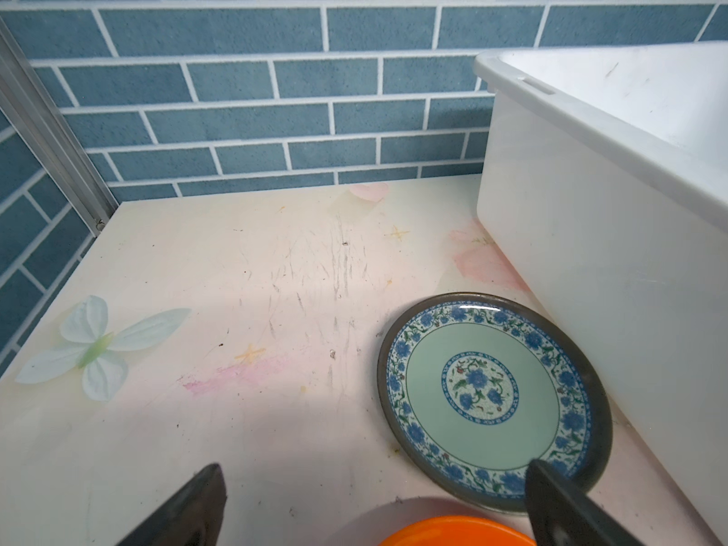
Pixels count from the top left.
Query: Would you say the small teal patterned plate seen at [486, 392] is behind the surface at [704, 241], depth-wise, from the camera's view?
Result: yes
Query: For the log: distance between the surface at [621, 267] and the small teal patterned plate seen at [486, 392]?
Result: I'd say 4.3 in.
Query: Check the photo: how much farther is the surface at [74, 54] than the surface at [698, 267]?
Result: Depth difference is 8.0 in.
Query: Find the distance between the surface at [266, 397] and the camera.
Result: About 8.5 in from the camera.
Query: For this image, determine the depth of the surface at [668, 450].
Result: 6.4 in, roughly.
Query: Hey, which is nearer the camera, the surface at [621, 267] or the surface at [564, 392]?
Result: The surface at [621, 267] is closest.
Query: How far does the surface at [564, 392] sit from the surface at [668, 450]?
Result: My estimate is 2.2 in.
